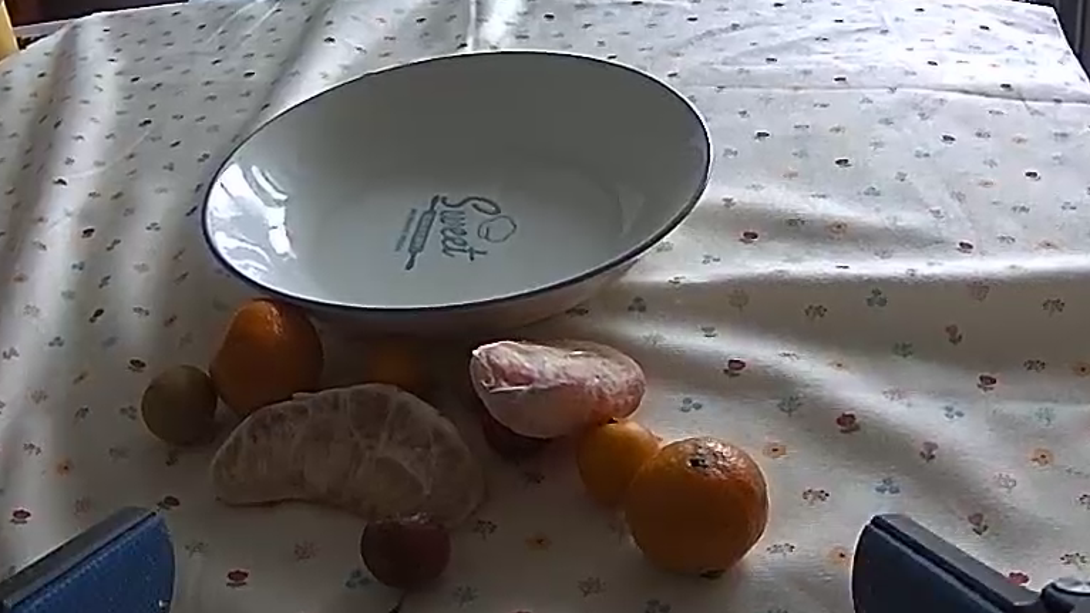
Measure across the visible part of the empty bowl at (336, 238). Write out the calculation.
True size ≈ 20.0 cm
Edges: (204, 235), (711, 150)
Size in the image = √((711 - 204)² + (235 - 150)²) = 514 px
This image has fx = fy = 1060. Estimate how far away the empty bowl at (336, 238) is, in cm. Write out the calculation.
Depth = focal length · true size / size in the image = 1060 · 20.0 / 514 = 41.2 cm
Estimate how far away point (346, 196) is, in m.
0.464
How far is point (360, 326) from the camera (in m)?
0.355
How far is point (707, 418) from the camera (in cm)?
33.8
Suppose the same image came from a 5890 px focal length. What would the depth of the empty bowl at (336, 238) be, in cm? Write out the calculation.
Depth = focal length · true size / size in the image = 5890 · 20.0 / 514 = 229.2 cm
